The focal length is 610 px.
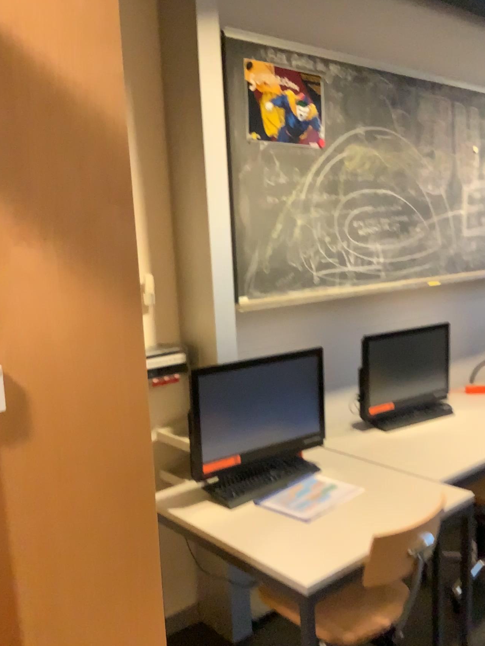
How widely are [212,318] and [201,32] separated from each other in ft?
3.45

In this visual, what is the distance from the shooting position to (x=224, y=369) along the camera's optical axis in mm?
2157

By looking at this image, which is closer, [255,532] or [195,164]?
[255,532]

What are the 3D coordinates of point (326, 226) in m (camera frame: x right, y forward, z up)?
(0.37, 2.70, 0.42)

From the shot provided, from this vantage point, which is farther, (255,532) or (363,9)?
(363,9)

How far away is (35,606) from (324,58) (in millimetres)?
2365

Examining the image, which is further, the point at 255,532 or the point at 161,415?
the point at 161,415

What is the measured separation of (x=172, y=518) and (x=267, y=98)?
1.62m

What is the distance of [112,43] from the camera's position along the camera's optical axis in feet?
3.75

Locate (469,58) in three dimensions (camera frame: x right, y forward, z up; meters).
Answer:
(1.40, 3.75, 1.63)

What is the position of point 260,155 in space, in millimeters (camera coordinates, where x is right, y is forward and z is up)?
(75, 2444, 668)

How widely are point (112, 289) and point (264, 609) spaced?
1959 millimetres

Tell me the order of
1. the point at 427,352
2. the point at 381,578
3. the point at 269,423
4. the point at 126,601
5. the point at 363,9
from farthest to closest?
the point at 363,9
the point at 427,352
the point at 269,423
the point at 381,578
the point at 126,601

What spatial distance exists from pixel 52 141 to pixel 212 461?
1333mm

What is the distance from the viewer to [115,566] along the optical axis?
48.5 inches

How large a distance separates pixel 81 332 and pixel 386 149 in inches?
87.2

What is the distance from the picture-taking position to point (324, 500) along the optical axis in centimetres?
198

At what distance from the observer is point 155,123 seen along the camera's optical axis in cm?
229

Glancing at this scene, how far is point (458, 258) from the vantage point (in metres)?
3.40

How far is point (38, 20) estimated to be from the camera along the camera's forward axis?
105cm

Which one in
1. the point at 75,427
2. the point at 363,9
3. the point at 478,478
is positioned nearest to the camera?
the point at 75,427

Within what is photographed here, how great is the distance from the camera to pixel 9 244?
1034 mm

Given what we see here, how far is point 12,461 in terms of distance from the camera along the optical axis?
1.08 metres
